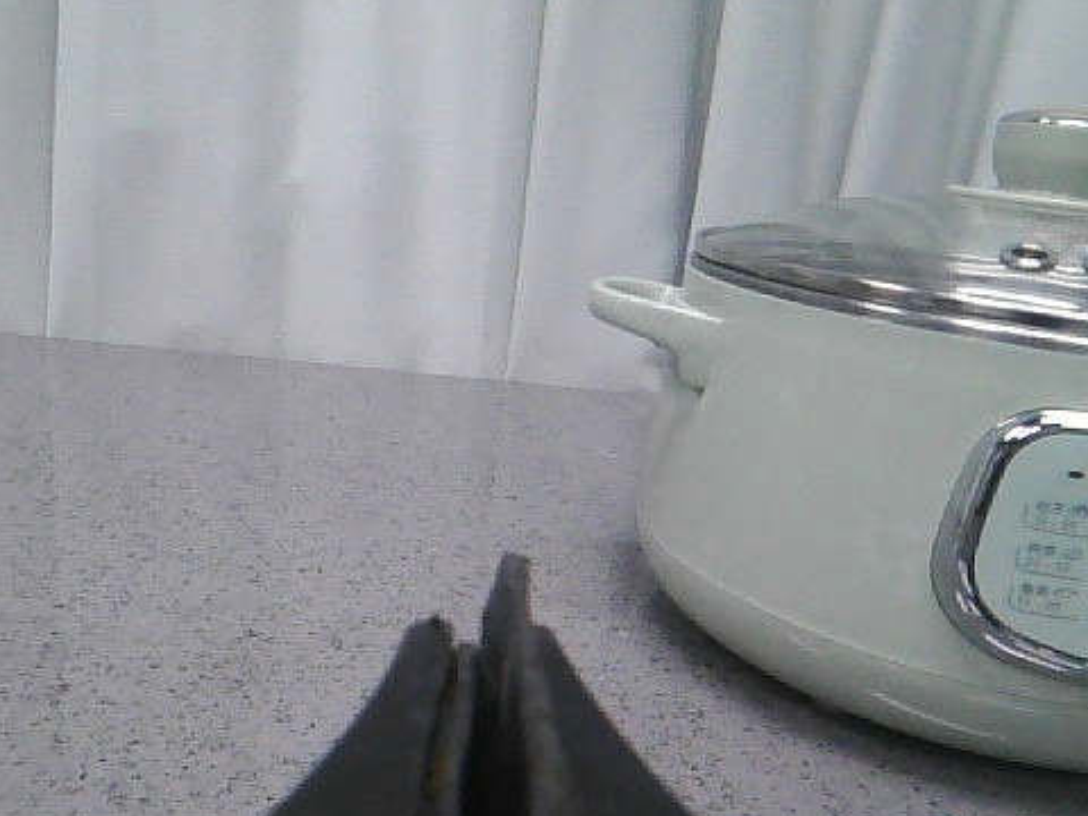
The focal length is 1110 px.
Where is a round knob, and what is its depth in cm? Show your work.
Location: (1068, 153)
Endpoints: (1061, 198), (1071, 115)
Apparent size = sqrt((1071 - 1061)^2 + (198 - 115)^2) = 84 px
Actual size ≈ 2.7 cm
Depth = focal length * actual size / apparent size = 1110 * 2.7 / 84 = 35.7 cm
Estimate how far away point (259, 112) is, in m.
0.725
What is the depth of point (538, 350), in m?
0.785
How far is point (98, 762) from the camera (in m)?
0.295
